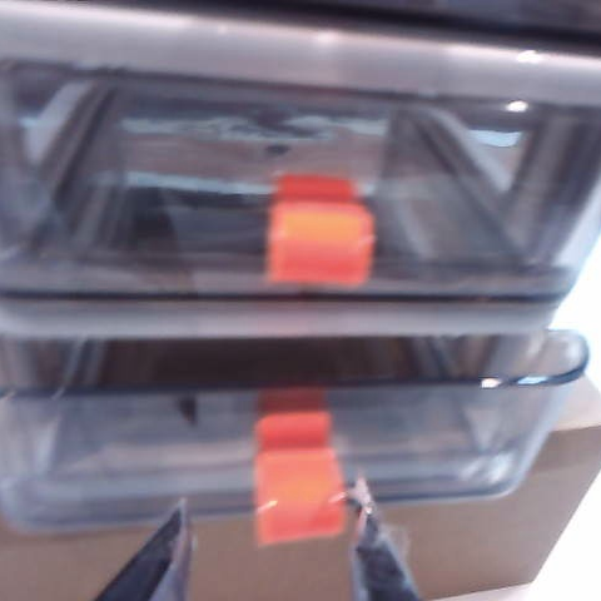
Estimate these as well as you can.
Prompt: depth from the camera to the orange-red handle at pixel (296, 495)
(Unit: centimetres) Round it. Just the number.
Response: 11

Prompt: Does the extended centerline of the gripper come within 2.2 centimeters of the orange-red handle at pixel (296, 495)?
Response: Yes.

